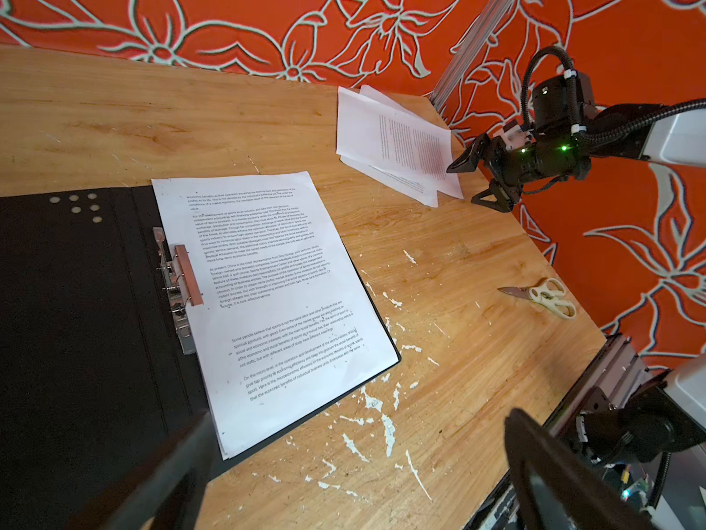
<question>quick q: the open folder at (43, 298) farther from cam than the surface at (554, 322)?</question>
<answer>nope</answer>
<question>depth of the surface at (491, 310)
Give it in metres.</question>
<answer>0.508 metres</answer>
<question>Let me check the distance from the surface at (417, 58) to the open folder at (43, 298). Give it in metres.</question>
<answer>0.816 metres</answer>
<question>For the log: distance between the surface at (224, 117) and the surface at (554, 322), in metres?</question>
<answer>0.678 metres</answer>
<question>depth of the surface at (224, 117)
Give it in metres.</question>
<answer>0.467 metres</answer>
